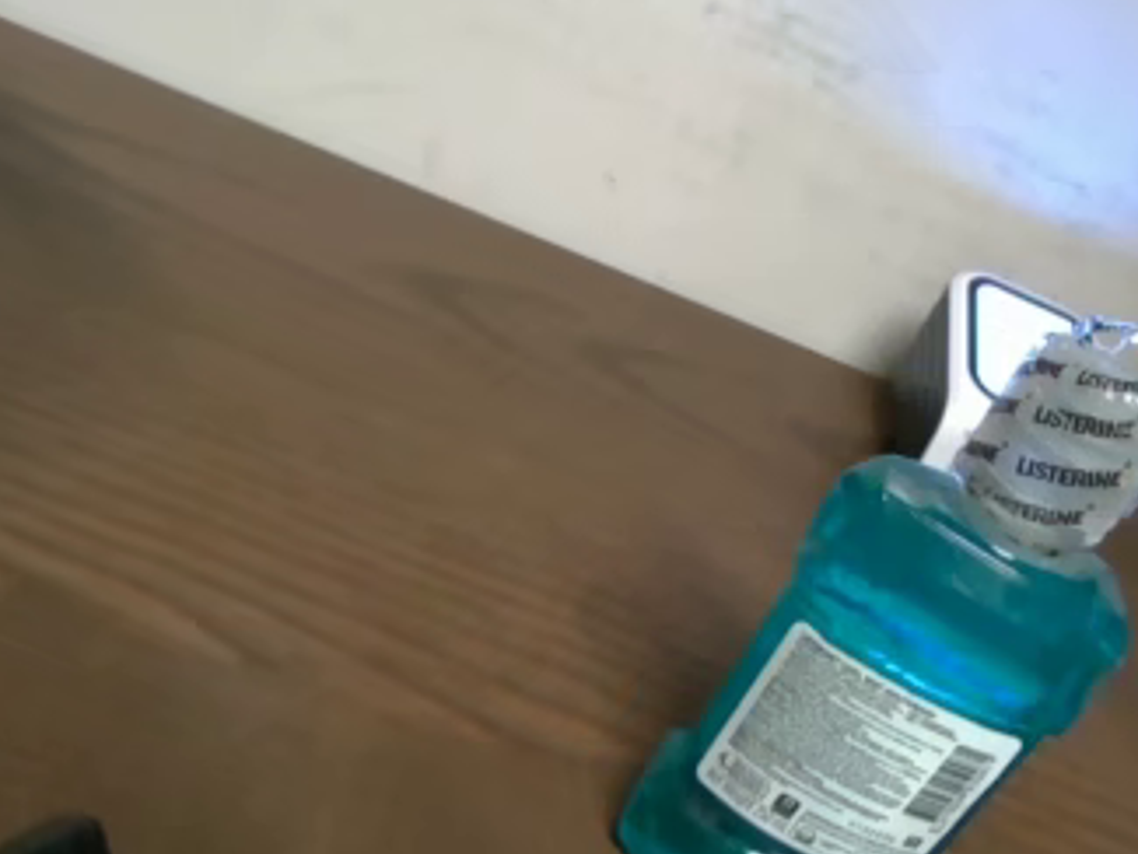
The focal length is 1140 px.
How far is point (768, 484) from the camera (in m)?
0.500
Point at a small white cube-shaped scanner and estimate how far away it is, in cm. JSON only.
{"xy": [989, 323], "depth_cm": 54.1}
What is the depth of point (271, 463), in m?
0.374
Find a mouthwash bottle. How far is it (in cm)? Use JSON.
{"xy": [936, 649], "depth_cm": 24.3}
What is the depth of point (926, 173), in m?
0.590
